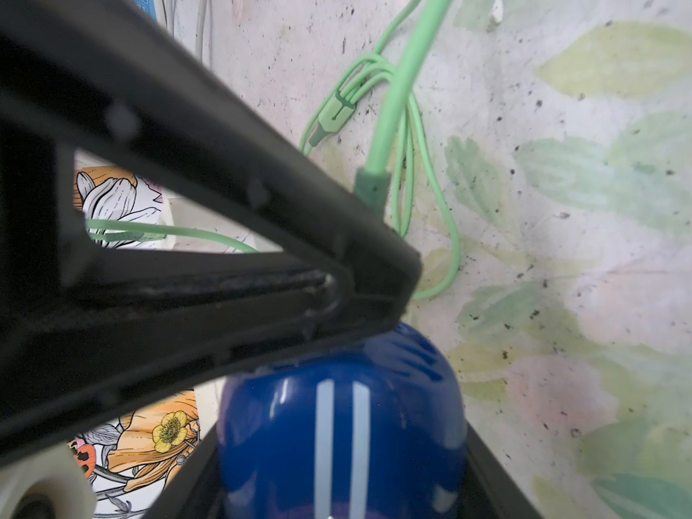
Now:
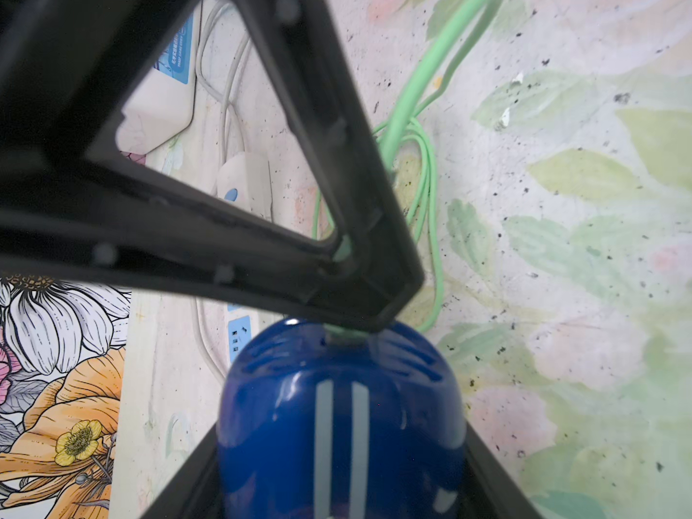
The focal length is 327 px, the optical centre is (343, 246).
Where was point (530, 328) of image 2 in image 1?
[567, 284]
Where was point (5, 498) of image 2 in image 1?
[124, 485]
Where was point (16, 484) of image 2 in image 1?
[130, 473]
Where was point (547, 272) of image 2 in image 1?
[582, 209]
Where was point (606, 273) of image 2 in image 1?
[666, 195]
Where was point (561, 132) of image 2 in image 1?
[579, 7]
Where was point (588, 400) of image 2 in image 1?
[657, 366]
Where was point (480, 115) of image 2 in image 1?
[465, 17]
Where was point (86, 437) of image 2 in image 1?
[176, 426]
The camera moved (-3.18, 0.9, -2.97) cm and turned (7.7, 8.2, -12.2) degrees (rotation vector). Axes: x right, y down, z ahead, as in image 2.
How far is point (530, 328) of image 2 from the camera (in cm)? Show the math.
Same point in image 1: (567, 284)
Lens distortion: small
Corrected for the turn = (567, 284) rotated by (-7.7, -8.2, 12.2) degrees = (494, 364)
Shift in x = 494 - 530 = -36 px
Pixels from centre = 494 - 343 = 151 px
Depth = (focal length * move right - pixels from centre * move ahead) / shift = (327 * (-3.18) - 151 * (-2.97)) / (-36) = (-1039.86 - (-448.47)) / (-36) = -591.39 / (-36) = 16.4 cm
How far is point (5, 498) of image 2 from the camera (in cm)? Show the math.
Same point in image 1: (124, 485)
Lens distortion: small, but non-square pixels can throw off triangulation
Estimated depth ~ 45.6 cm
